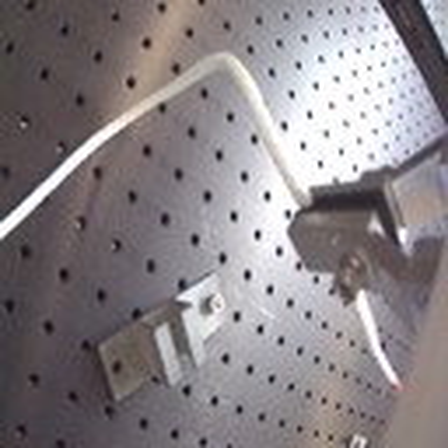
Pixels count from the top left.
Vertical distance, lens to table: 22 centimeters
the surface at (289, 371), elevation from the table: 0 centimeters
